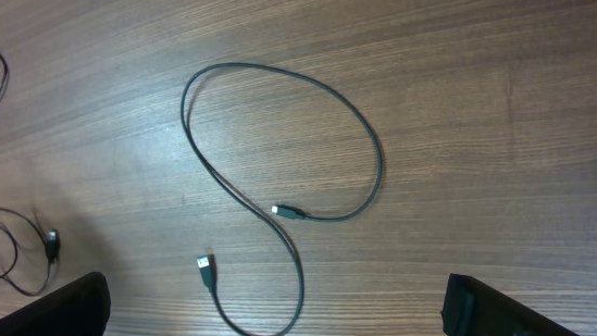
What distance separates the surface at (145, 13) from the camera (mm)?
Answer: 451 mm.
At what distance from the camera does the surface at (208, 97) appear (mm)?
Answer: 434 mm.
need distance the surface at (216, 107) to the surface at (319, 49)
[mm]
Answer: 142 mm.
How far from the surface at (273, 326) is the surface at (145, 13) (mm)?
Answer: 433 mm.
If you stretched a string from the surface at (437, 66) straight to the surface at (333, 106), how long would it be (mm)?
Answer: 113 mm.
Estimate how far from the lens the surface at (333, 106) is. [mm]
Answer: 393 mm.
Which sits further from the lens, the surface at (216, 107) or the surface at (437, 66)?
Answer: The surface at (216, 107).
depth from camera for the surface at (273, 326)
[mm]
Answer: 430 mm.
